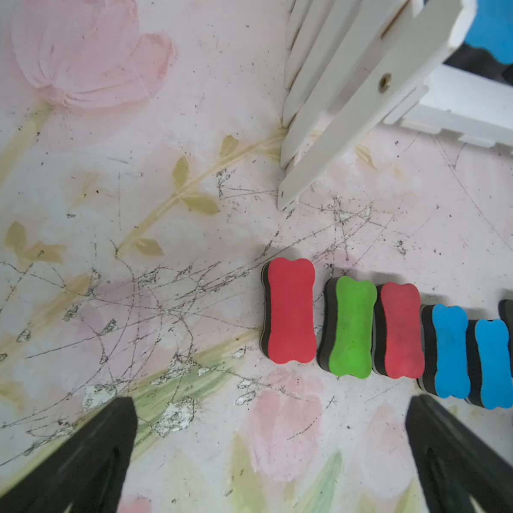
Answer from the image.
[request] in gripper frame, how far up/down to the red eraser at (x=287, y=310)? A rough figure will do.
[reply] down by 4 cm
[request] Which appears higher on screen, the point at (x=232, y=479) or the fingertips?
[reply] the fingertips
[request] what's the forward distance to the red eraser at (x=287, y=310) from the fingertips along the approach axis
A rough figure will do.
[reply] 11 cm
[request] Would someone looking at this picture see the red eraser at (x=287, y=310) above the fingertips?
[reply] yes
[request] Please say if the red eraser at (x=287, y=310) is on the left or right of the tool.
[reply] right
